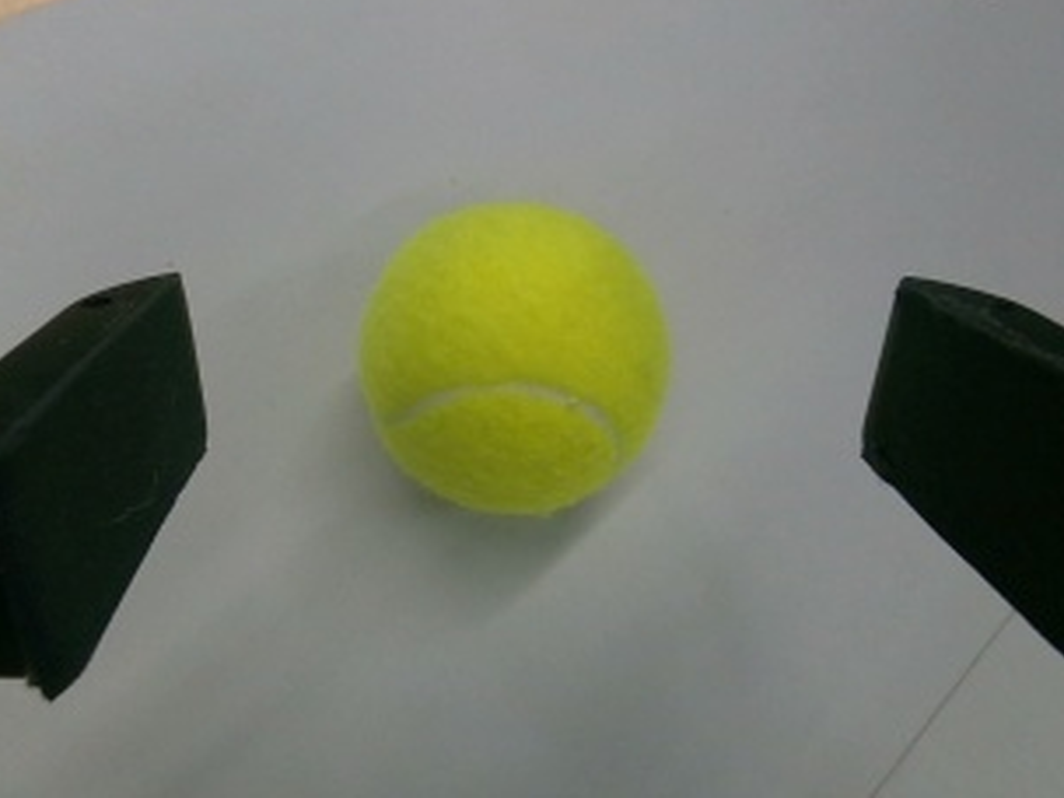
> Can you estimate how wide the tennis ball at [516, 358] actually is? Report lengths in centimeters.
Just about 6.2 centimeters.
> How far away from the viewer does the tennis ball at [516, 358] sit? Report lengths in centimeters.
I'd say 13.5 centimeters.
